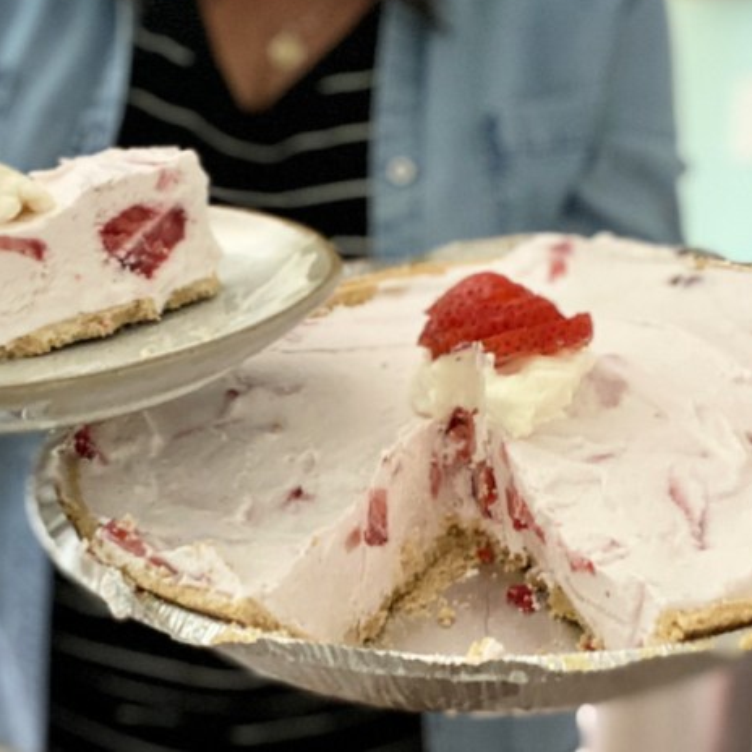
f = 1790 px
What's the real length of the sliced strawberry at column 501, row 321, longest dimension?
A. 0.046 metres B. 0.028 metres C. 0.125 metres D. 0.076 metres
A.
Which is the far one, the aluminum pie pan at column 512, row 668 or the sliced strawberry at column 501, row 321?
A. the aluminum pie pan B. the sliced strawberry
B.
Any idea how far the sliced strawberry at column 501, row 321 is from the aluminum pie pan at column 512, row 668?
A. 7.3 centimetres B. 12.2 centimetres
B.
